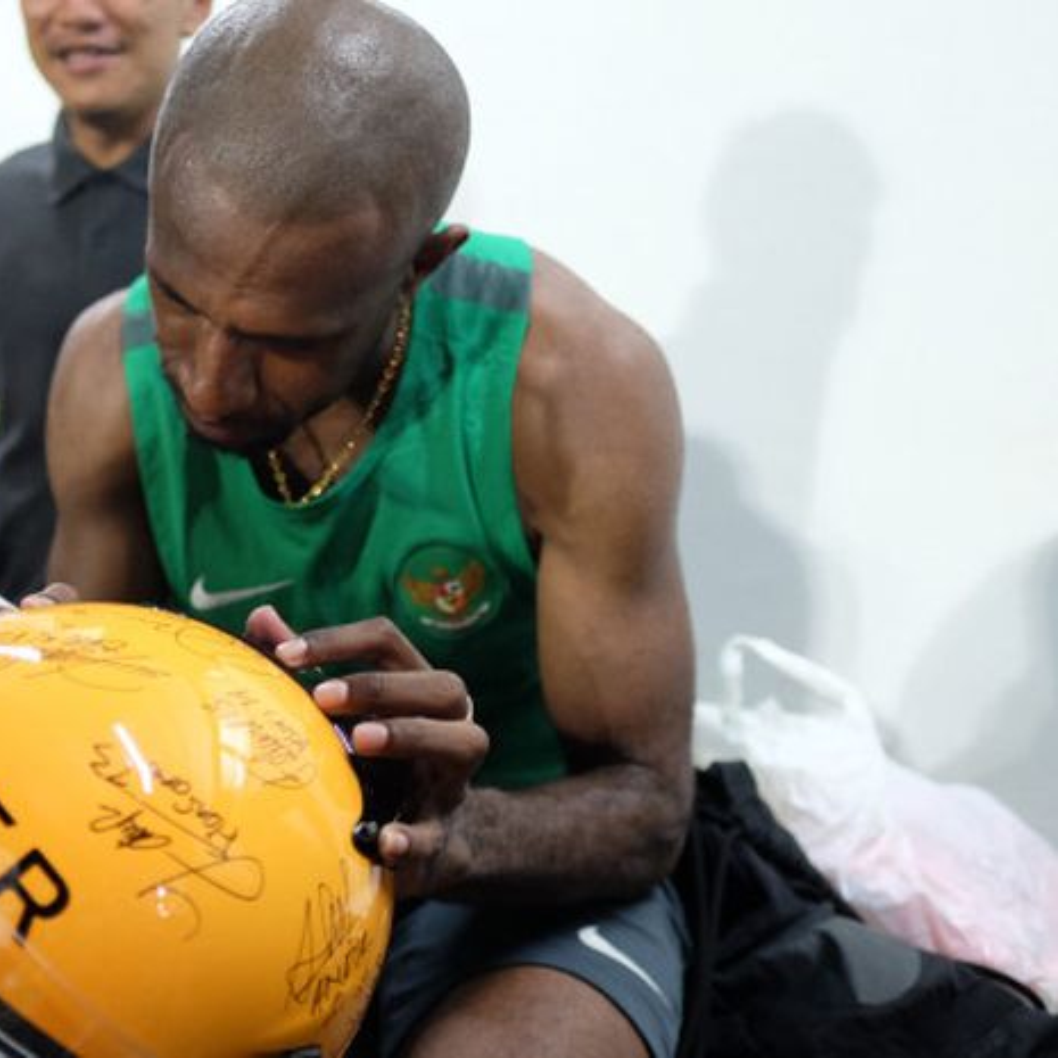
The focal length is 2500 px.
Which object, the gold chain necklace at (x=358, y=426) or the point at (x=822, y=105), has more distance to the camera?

point at (x=822, y=105)

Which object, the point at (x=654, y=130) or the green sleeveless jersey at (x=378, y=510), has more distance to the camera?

point at (x=654, y=130)

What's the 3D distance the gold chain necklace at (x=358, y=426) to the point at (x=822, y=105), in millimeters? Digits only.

653

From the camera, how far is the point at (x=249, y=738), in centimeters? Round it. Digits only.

114

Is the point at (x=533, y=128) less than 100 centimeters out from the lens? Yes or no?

no

